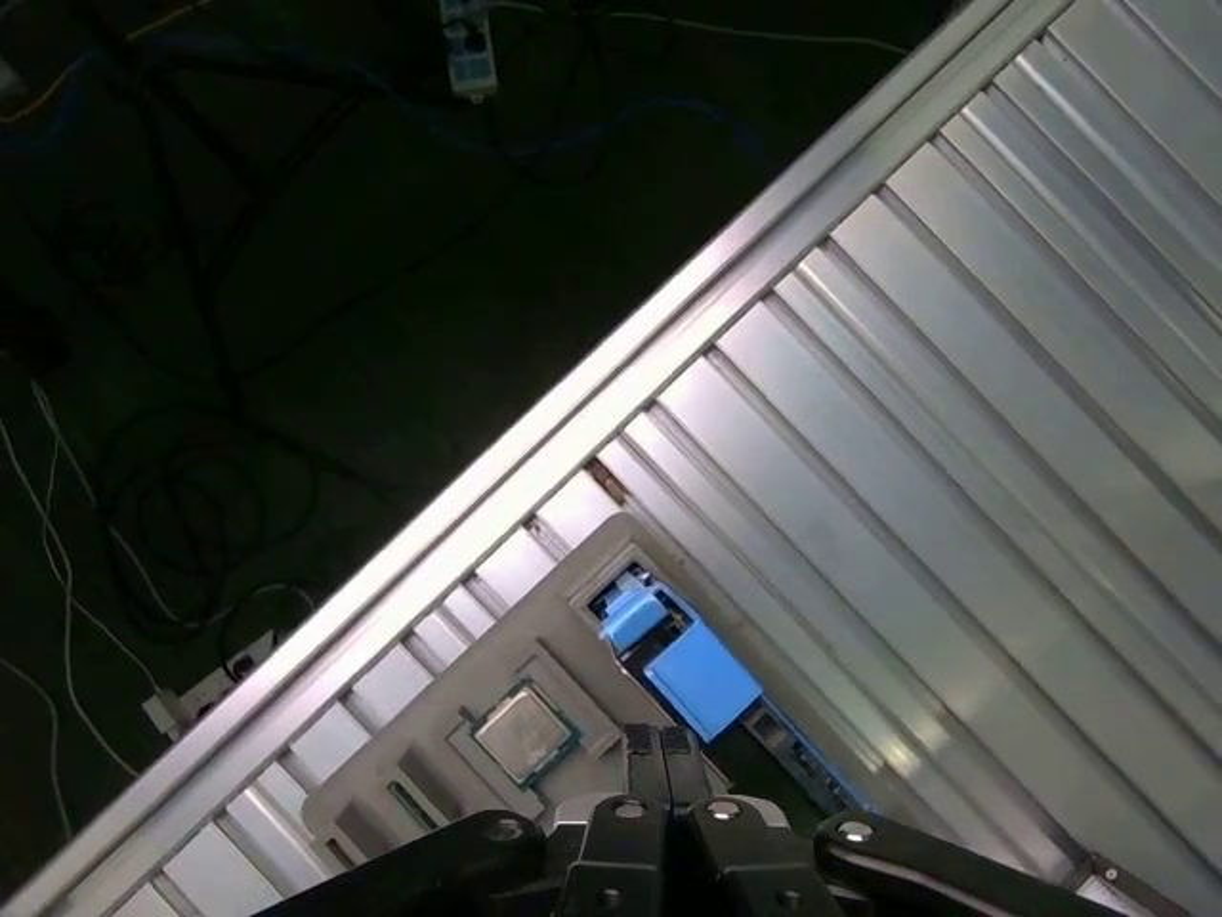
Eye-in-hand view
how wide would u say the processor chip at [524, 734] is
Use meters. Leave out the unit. 0.035
